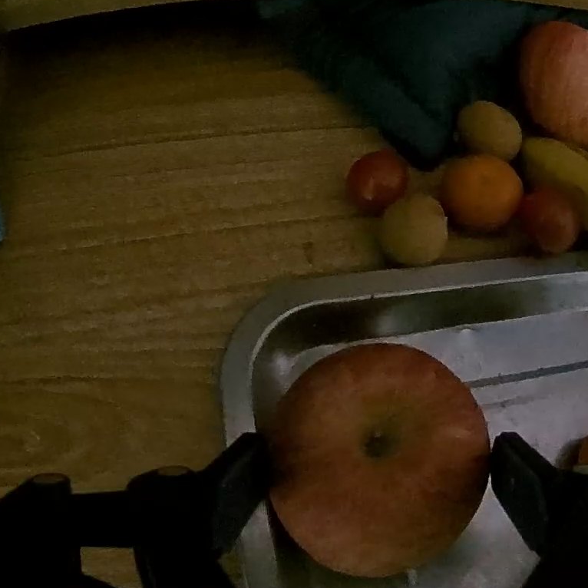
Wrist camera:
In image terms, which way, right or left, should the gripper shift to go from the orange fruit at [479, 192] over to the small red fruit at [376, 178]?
Left
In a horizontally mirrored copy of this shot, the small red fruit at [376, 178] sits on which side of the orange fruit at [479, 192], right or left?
Right
